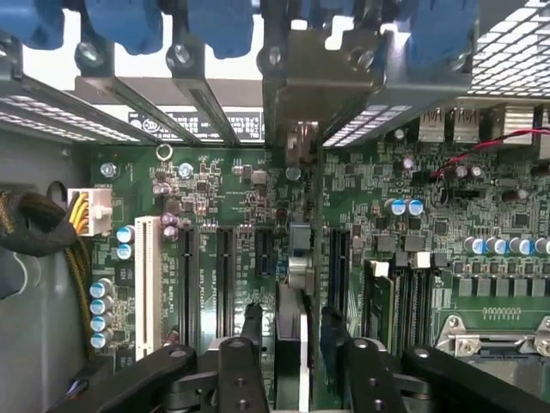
Which sits in front relative to the camera, the motherboard at pixel <215, 197> or the gpu at pixel <291, 361>? The gpu is in front.
Which sits in front relative to the camera, the surface at <510, 28> or the surface at <407, 159>? The surface at <510, 28> is in front.
Which sits in front relative to the camera, the surface at <33, 127> or the surface at <298, 22>? The surface at <298, 22> is in front.
Camera-to-surface at <235, 370> range? [inches] Around 3.5 in.
How far does the surface at <369, 368> lie from the point of view of this shot? [inches] The depth is 3.5 in.
What depth would a depth sensor at the camera report for the surface at <191, 385>? [inches] About 3.5 in.
